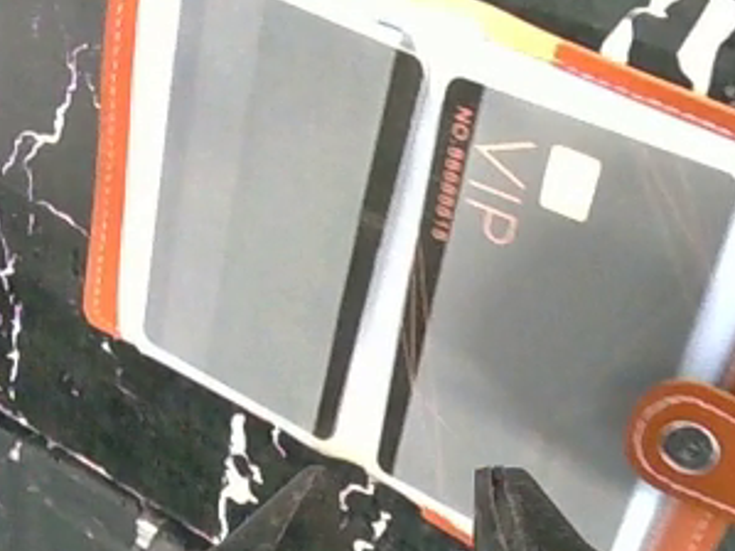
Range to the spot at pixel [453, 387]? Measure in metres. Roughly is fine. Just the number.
0.18
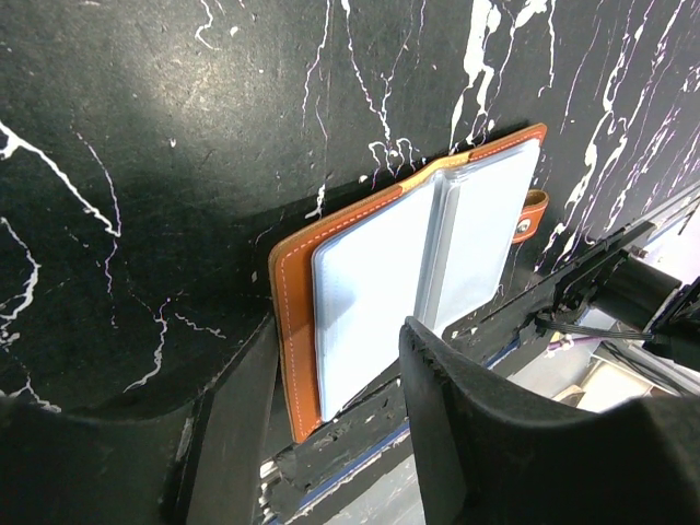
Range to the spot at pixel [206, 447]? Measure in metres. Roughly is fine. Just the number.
0.07
